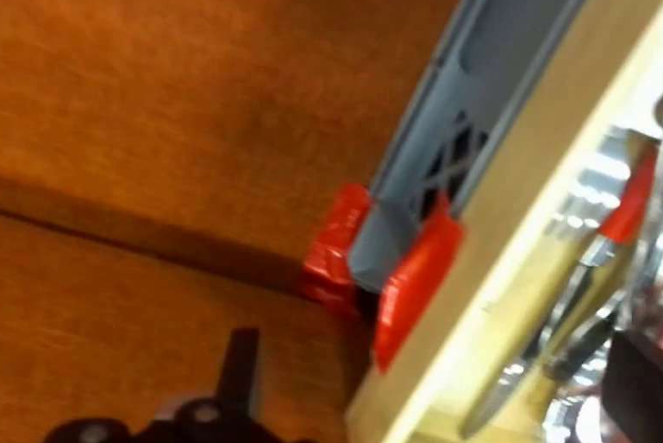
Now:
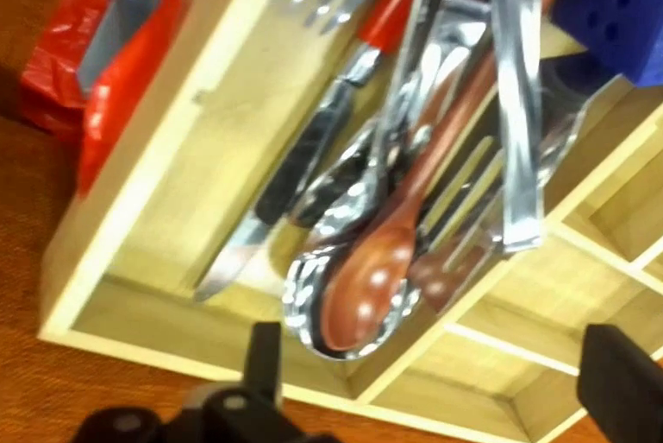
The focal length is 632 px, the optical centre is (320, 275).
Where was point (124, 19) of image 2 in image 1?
[389, 220]
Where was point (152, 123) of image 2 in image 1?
[446, 322]
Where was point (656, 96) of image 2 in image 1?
out of view
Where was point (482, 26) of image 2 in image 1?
out of view
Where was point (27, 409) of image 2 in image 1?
out of view
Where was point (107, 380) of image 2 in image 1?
out of view
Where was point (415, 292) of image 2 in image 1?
out of view
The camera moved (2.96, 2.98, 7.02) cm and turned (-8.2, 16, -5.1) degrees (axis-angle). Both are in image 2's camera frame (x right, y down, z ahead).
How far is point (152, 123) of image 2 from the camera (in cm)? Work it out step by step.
In image 1: (446, 322)
Lens distortion: small
Corrected for the turn = (446, 322) rotated by (8.2, -16, 5.1) degrees = (267, 234)
Parallax in x = 267 - 152 = 115 px
Pixels from centre = 267 - 320 = -53 px
Depth = (focal length · move right - pixels from centre · move ahead) / parallax = (632 · 2.96 - (-53) · 7.02) / 115 = (1870.72 - (-372.06)) / 115 = 2242.78 / 115 = 19.5 cm
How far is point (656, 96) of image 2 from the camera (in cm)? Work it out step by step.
In image 1: out of view, so can't triangulate
Depth by eye ≈ 22.9 cm
